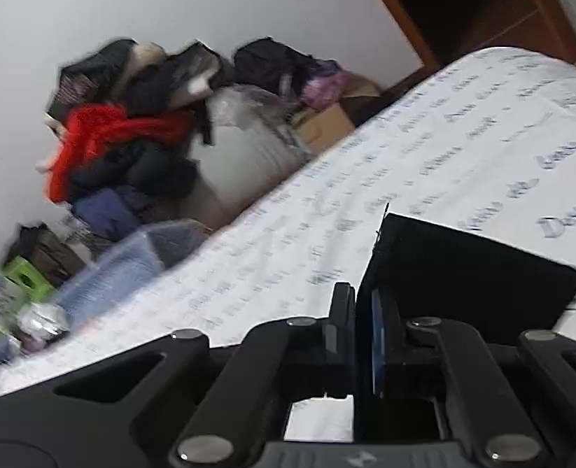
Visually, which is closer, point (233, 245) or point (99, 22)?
point (233, 245)

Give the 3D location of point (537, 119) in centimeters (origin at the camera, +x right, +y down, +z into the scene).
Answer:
(22.2, -10.0, 41.9)

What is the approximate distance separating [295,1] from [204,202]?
1.046 metres

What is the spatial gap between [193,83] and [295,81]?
445 millimetres

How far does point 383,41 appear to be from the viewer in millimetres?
2355

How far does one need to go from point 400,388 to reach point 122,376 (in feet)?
0.164

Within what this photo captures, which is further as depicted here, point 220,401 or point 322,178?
point 322,178

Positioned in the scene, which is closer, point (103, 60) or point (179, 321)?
point (179, 321)

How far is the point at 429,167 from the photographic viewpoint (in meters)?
0.507

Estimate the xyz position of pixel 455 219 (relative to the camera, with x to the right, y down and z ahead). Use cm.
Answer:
(13.9, -1.1, 41.7)

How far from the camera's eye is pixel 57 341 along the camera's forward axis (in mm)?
1197

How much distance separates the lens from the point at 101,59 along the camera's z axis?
82.70 inches

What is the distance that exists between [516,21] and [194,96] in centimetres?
159.8

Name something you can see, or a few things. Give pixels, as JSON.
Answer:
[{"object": "black hem", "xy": [472, 278]}]

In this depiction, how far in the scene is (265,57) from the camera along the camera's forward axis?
223.2 cm

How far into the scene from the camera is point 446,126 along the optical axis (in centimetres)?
54.4

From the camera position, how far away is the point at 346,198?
23.34 inches

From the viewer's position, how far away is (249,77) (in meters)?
2.238
